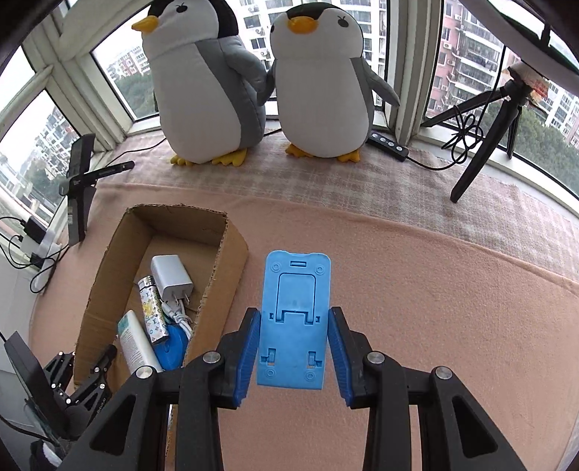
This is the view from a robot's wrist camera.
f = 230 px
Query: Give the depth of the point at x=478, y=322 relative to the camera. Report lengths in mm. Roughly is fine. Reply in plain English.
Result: Roughly 164 mm from the viewpoint.
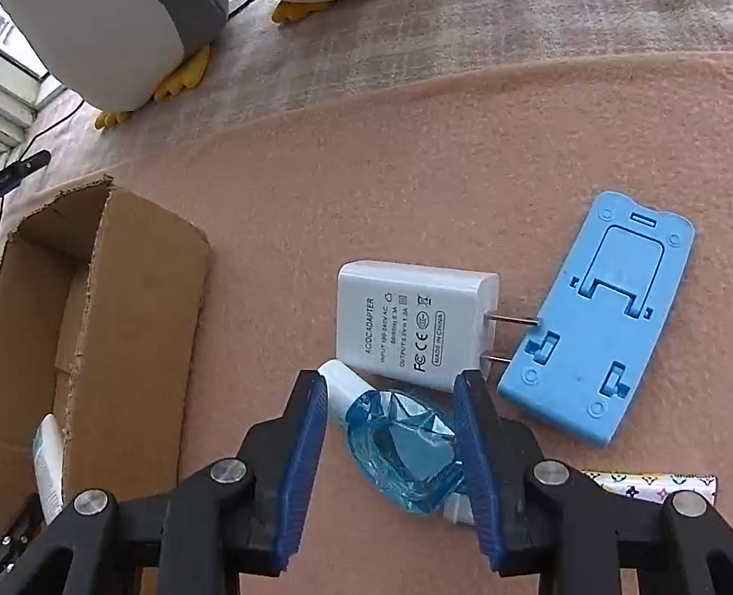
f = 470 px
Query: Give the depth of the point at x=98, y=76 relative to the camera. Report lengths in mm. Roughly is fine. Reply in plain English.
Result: Roughly 268 mm from the viewpoint.
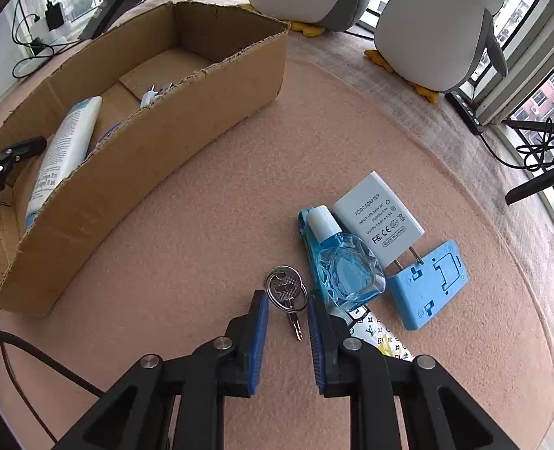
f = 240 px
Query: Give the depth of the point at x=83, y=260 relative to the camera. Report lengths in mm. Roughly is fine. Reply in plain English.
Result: Roughly 125 mm from the viewpoint.
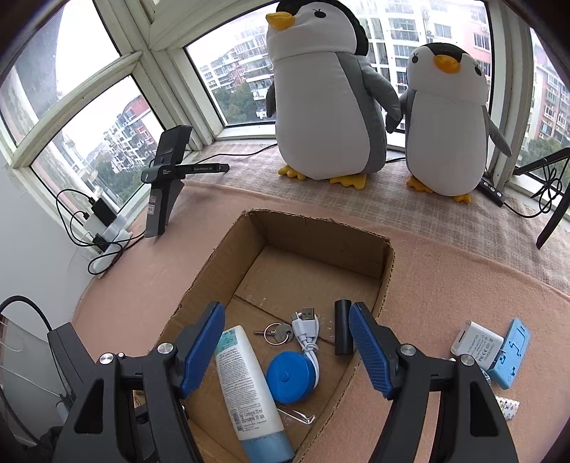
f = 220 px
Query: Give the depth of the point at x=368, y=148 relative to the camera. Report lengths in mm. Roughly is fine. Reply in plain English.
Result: Roughly 269 mm from the viewpoint.
